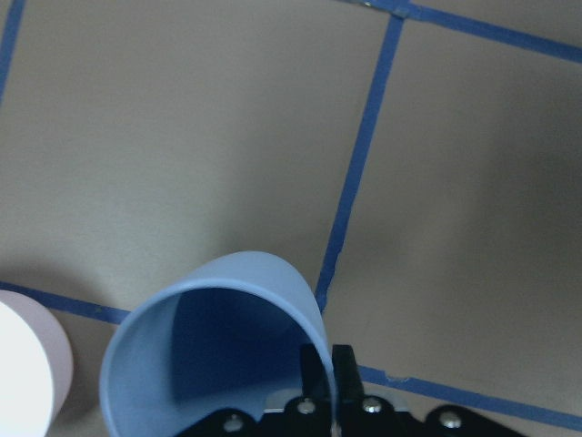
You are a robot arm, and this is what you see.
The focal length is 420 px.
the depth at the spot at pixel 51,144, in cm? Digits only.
27.5

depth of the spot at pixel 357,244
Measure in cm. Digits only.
27.9

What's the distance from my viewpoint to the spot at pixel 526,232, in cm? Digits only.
28.0

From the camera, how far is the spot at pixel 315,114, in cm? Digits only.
27.6

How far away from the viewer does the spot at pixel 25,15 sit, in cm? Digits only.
27.3

